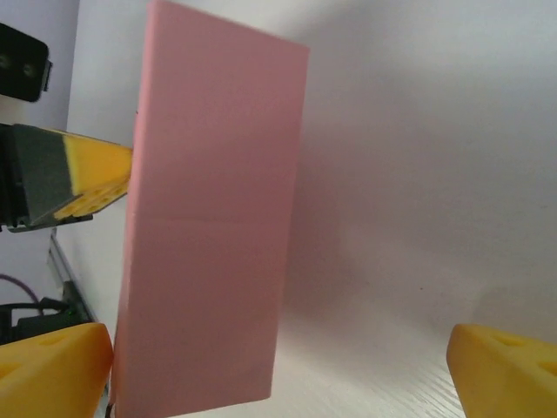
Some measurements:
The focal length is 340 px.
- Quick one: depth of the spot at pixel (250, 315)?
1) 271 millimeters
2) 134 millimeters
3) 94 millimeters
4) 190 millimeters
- 3)
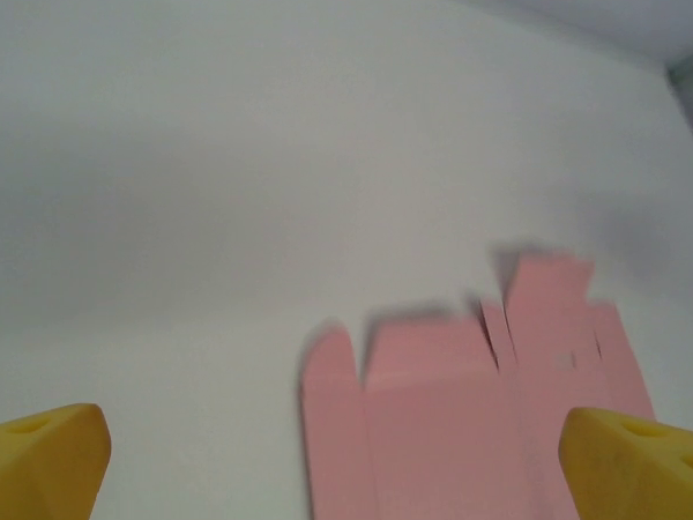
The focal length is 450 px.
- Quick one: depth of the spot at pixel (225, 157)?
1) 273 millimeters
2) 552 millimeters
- 1)
